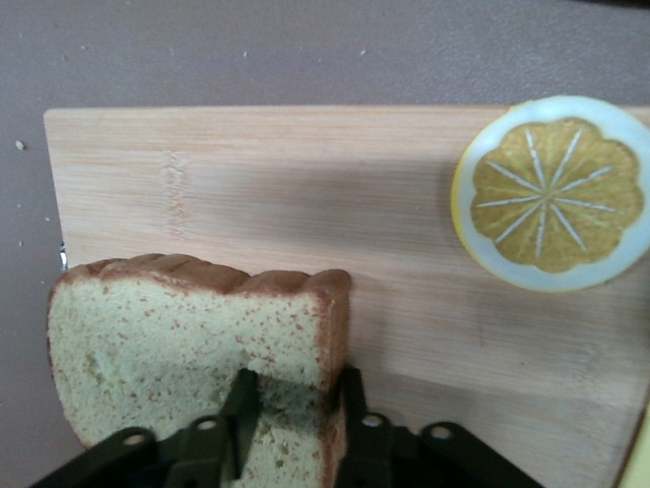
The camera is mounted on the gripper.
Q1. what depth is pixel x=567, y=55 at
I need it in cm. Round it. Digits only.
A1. 12

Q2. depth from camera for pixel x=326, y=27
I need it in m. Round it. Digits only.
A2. 0.14

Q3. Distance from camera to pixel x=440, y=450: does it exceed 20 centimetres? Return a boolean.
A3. False

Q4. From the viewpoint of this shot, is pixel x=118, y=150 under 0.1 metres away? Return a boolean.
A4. False

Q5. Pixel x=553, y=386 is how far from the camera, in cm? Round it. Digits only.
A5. 13

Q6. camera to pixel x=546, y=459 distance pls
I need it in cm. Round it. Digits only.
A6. 14

